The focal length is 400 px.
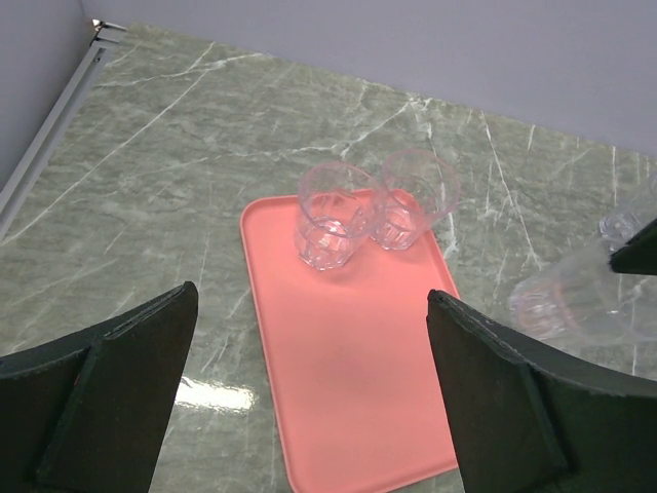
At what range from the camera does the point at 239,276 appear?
414 millimetres

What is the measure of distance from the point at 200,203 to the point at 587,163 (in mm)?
585

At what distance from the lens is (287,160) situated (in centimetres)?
49.9

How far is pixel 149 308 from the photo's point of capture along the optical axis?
0.387ft

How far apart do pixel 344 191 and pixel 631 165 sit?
508mm

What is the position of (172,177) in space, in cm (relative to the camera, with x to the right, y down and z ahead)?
(-17.4, -8.1, 45.2)

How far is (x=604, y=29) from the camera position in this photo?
0.51m

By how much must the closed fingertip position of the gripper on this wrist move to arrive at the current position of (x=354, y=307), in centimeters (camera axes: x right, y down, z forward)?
(3.5, 4.4, 27.3)

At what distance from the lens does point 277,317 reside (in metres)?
0.40

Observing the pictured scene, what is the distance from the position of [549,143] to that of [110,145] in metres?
0.62

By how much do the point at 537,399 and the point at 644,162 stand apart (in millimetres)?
784

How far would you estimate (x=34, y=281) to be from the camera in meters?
0.37

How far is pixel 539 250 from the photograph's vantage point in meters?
0.52

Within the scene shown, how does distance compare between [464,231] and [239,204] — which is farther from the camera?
[464,231]

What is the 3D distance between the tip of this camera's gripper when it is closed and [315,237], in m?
0.26

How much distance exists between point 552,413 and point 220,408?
0.34 meters

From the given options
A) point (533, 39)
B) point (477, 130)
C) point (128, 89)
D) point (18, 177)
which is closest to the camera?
point (18, 177)

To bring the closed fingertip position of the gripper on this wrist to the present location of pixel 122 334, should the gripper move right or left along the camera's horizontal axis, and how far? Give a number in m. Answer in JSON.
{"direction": "left", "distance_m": 0.044}

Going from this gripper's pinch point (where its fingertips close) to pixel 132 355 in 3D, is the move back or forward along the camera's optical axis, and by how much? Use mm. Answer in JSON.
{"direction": "back", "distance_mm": 47}

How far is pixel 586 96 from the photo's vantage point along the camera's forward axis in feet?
1.96

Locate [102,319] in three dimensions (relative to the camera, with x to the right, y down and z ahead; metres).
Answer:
(-0.206, 0.065, 0.366)

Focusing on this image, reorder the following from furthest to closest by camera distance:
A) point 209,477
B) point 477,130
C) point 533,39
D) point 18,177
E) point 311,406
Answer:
point 477,130
point 533,39
point 18,177
point 311,406
point 209,477

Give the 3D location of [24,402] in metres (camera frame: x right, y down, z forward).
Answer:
(-0.051, 0.026, 0.066)

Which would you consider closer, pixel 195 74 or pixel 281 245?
pixel 281 245

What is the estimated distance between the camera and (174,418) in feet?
1.12

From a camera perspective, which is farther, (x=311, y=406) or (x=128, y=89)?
(x=128, y=89)

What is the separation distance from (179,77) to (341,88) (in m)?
0.22
